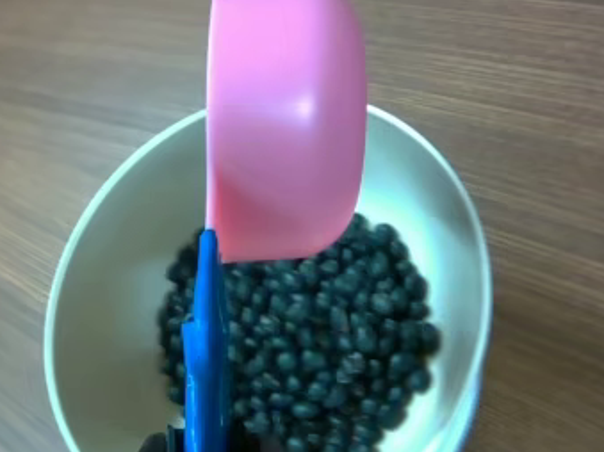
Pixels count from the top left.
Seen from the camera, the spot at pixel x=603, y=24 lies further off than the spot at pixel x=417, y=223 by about 7.8 centimeters.
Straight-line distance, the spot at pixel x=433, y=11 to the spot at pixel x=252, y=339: 23.4 centimeters.
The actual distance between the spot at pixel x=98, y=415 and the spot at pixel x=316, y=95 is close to 16.4 centimeters.
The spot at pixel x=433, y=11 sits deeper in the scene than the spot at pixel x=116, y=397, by 12.7 centimeters.
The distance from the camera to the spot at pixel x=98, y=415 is 22.0 centimeters.
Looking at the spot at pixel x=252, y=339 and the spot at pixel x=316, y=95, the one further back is the spot at pixel x=252, y=339.
